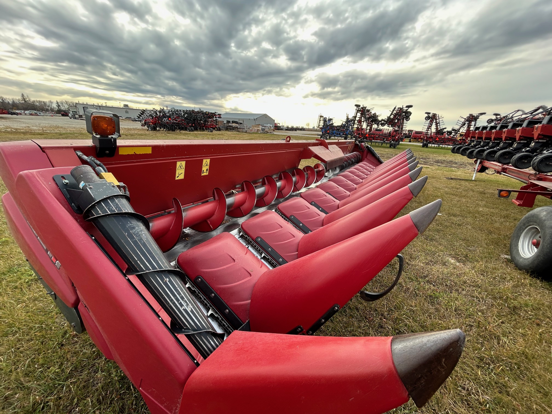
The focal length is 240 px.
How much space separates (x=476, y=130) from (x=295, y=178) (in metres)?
8.25

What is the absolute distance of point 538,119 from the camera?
5035mm

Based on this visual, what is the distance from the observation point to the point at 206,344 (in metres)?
0.85

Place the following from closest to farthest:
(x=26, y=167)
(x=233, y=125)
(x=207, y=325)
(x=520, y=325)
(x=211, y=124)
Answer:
(x=207, y=325)
(x=26, y=167)
(x=520, y=325)
(x=211, y=124)
(x=233, y=125)

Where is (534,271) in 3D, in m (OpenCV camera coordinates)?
(2.65, 0.66, 2.43)

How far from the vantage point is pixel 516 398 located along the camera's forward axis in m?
1.30

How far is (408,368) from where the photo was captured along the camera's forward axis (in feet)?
1.60

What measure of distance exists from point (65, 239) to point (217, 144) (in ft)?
5.83

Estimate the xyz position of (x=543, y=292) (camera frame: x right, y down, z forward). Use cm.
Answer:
(250, 80, 221)

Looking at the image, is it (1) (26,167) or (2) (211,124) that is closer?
(1) (26,167)

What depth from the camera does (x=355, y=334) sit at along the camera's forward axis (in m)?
1.70

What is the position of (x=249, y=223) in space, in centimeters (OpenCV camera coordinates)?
(-23, 14, 205)

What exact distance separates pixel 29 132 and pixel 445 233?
1753cm

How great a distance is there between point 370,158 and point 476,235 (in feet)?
14.3

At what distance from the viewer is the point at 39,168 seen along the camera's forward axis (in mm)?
1171

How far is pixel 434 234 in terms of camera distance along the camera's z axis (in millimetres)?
3488

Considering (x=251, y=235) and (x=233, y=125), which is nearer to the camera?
(x=251, y=235)

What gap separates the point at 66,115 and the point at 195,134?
50.8 metres

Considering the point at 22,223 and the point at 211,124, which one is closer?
the point at 22,223

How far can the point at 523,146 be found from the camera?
5.74 metres

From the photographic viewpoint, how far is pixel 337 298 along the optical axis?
0.94m

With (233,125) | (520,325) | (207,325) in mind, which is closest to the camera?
(207,325)

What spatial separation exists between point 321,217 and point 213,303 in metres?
1.48
